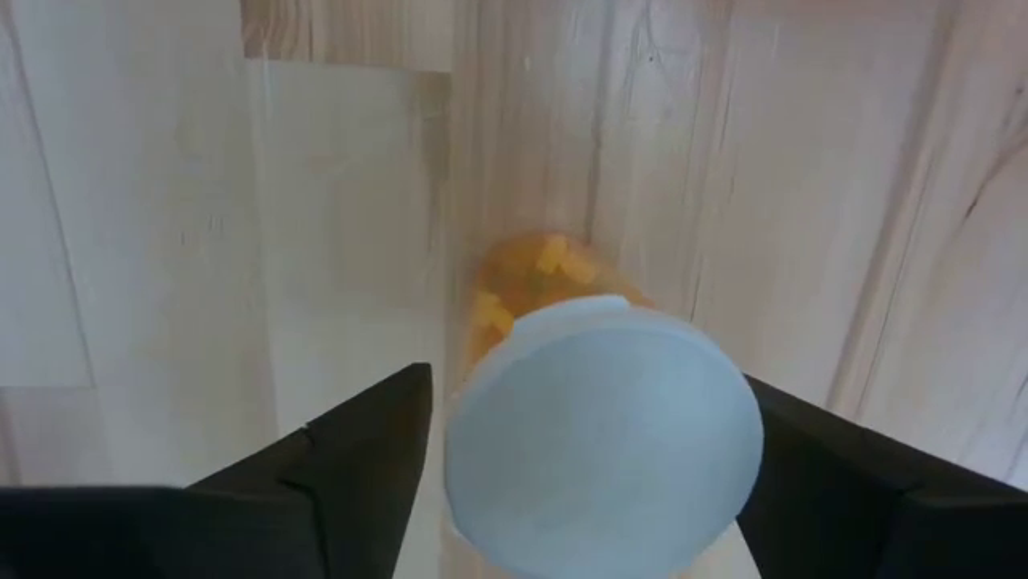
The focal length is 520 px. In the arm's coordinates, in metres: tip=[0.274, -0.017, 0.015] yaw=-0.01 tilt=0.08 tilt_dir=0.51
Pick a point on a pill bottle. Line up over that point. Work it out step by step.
Pill bottle: at (598, 422)
Spot straight below the gripper: (563, 381)
Error right in the picture ≈ -0.002 m
Error up in the picture ≈ 0.013 m, ignoring height (the point only appears below the landing spot because of the viewpoint)
Picture right, in the arm's axes = (cos(yaw), sin(yaw)) = (cos(-0.01), sin(-0.01)) = (1.000, -0.010)
Picture up, in the arm's axes = (-sin(yaw), cos(yaw)) = (0.010, 1.000)
Move = error right × picture right + error up × picture up = -0.002 × (1.000, -0.010) + 0.013 × (0.010, 1.000) = (-0.002, 0.013) m
Goal = tip + move = (0.274, -0.017) + (-0.002, 0.013) = (0.272, -0.004) m
Distance to move = √((-0.002)² + 0.013²) = 0.013 m
Lined up already (within 0.02 m)? 0.013 < 0.02, so yes
